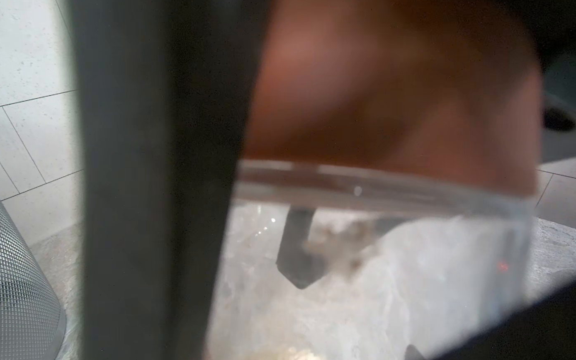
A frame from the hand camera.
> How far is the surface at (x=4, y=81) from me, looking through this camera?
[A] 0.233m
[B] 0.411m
[B]
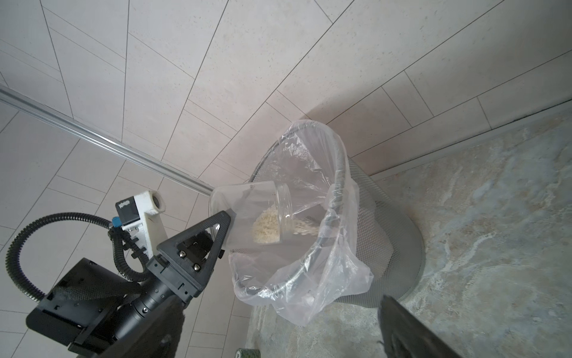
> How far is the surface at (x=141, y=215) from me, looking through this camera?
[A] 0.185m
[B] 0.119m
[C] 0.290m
[C]
